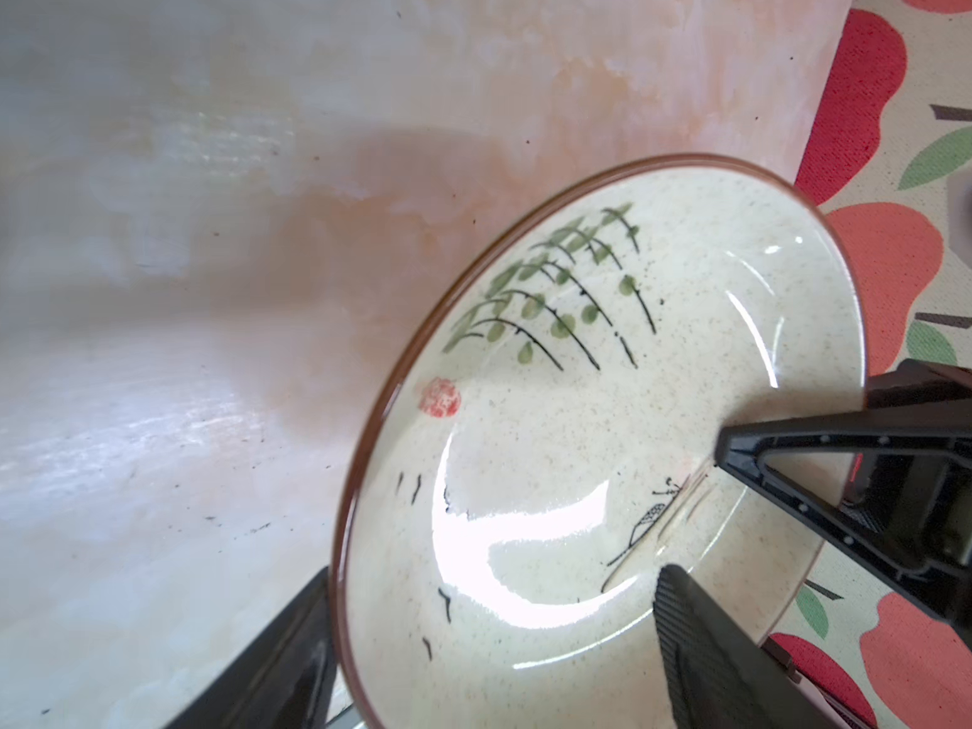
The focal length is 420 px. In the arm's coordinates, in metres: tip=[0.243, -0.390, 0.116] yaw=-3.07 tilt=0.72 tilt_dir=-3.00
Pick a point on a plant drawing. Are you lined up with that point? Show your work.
Plant drawing: at (533, 307)
Going straight down, the gripper lands at: (428, 512)
Gap right in the image ≈ 0.033 m
Gap up in the image ≈ 0.048 m
Image right, in the arm's axes = (cos(yaw), sin(yaw)) = (cos(-3.07), sin(-3.07)) = (-0.997, -0.072)
Image up, in the arm's axes = (-sin(yaw), cos(yaw)) = (0.072, -0.997)
Move = gap right × image right + gap up × image up = 0.033 × (-0.997, -0.072) + 0.048 × (0.072, -0.997) = (-0.029, -0.050) m
Target = tip + move = (0.243, -0.390) + (-0.029, -0.050) = (0.214, -0.440) m
Distance to move = √((-0.029)² + (-0.050)²) = 0.058 m
Lined up (within 0.02 m)? 0.058 ≥ 0.02, so no
